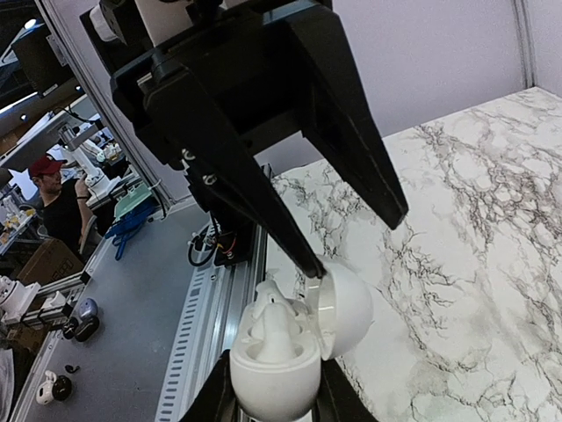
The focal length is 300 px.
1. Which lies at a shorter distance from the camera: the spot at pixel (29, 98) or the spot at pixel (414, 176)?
The spot at pixel (414, 176)
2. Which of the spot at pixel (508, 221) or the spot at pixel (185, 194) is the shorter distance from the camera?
The spot at pixel (508, 221)
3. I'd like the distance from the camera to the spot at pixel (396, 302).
30.5 cm
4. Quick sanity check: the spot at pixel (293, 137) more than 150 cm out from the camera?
No
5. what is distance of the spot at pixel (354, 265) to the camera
37.6 cm
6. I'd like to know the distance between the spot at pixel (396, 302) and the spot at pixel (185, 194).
61.7 cm
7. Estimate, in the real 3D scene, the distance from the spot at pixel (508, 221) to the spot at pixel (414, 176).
18.3 cm
